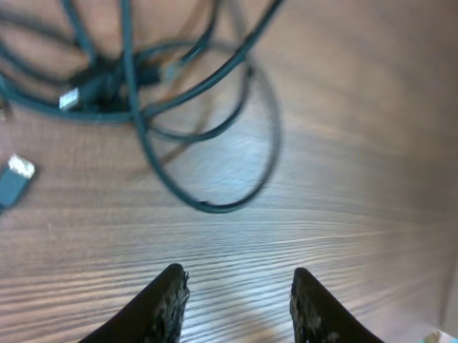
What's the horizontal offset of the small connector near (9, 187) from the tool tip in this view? About 13.1 centimetres left.
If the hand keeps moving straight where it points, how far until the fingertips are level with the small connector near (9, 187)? Approximately 8.0 centimetres.
